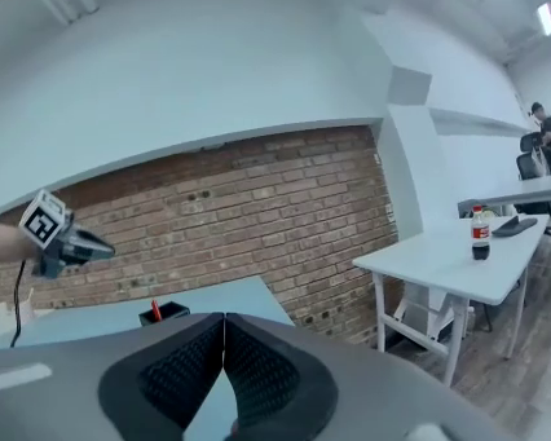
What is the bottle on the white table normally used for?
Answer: Holding a drink
Which of these is closer to the viewer: the spot at <127, 88> or the point at <168, 313>?
Answer: The point at <168, 313>.
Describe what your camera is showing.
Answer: A tilted view of a room with a brick and white wall, a light blue table holding a small black box, a white table with a bottle on it, and another gripper on the left.
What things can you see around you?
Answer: Tables, a bottle, a black box, a brick wall, a gripper, a person
